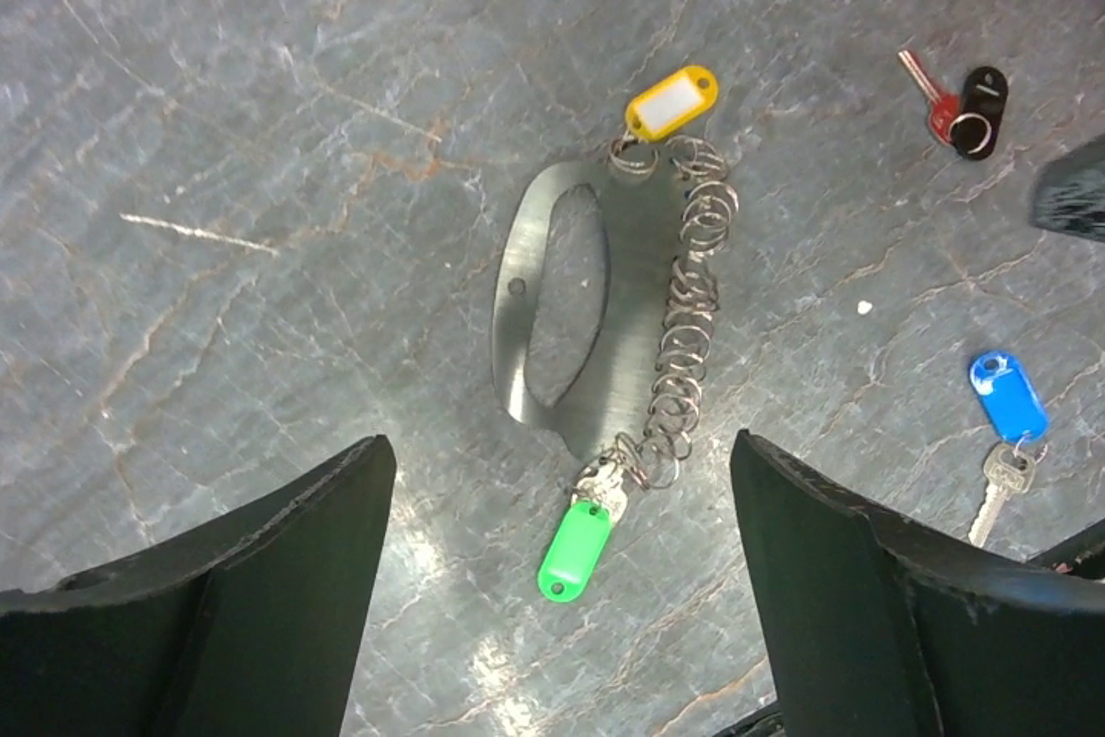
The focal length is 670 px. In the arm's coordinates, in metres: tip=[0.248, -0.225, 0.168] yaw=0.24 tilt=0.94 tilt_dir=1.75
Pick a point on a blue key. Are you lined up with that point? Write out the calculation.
Blue key: at (1007, 396)
Spot straight below the gripper: (536, 431)
Offset right in the image ≈ 0.228 m
Offset up in the image ≈ 0.015 m
Image right, in the arm's axes = (cos(yaw), sin(yaw)) = (cos(0.24), sin(0.24)) = (0.971, 0.238)
Image up, in the arm's axes = (-sin(yaw), cos(yaw)) = (-0.238, 0.971)
Move = offset right × image right + offset up × image up = 0.228 × (0.971, 0.238) + 0.015 × (-0.238, 0.971) = (0.218, 0.069) m
New position = tip + move = (0.248, -0.225) + (0.218, 0.069) = (0.466, -0.156) m
Distance to move = √(0.218² + 0.069²) = 0.229 m
Lined up (within 0.02 m)? 0.229 ≥ 0.02, so no
